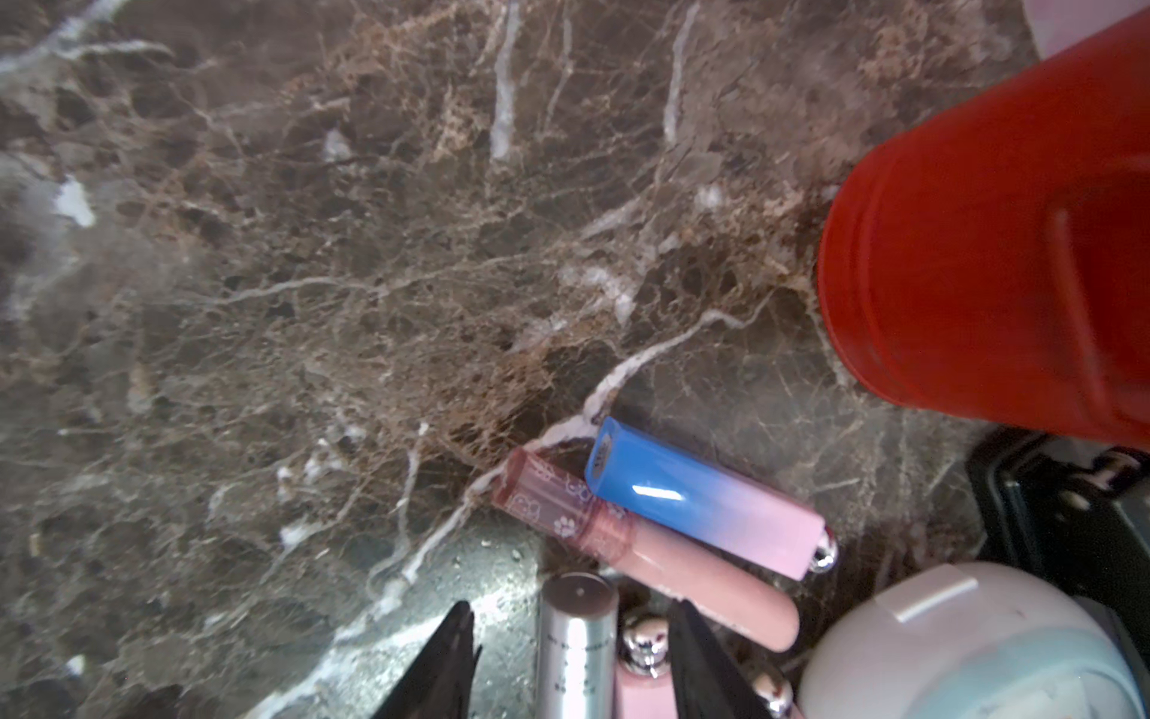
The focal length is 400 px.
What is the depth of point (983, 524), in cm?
15.2
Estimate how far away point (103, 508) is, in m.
0.11
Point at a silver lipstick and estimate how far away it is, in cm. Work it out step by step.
Location: (575, 622)
Opposite edges: (538, 644), (615, 648)
Span in the image = sqrt((615 - 538)^2 + (648 - 644)^2) = 77 px
Real span: about 2.2 cm
Depth = focal length * real span / span in the image = 400 * 2.2 / 77 = 11.4 cm
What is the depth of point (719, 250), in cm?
13.2
